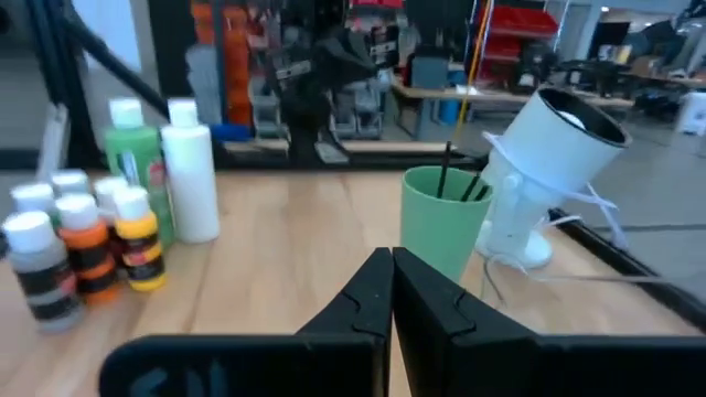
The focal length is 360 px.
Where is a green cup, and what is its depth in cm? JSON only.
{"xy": [442, 221], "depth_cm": 31.4}
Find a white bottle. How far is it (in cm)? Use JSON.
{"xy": [184, 133], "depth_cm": 37.4}
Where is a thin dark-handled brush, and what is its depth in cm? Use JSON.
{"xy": [439, 188], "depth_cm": 36.9}
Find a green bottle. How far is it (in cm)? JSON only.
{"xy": [134, 148], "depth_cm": 35.6}
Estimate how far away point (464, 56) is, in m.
3.89
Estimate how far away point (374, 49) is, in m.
0.48
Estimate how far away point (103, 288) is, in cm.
32.7
